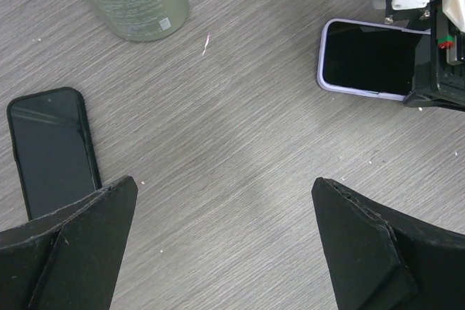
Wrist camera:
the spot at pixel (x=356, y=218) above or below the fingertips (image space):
below
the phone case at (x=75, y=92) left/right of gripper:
left
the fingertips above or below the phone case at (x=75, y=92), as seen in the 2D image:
below
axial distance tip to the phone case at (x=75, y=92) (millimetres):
158
